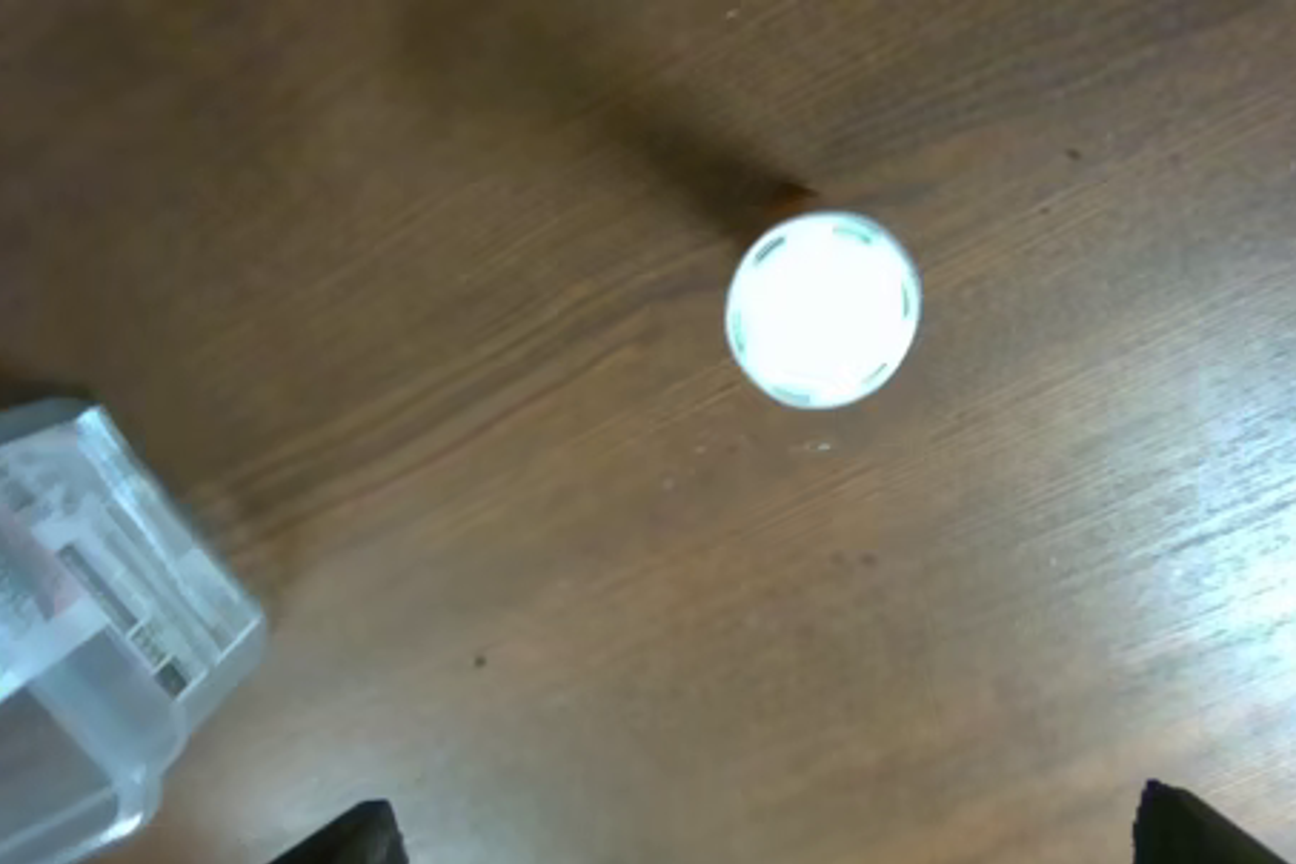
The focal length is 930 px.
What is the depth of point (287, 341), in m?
0.31
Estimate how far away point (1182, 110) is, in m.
0.28
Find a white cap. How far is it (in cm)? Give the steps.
Pixel: (828, 276)
Endpoints: (823, 213), (823, 407)
Size in the image = 407 − 213 = 194 px
Actual size ≈ 3.4 cm
Distance from the camera = focal length × actual size ÷ size in the image = 930 × 3.4 ÷ 194 = 16.3 cm
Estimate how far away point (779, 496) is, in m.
0.33
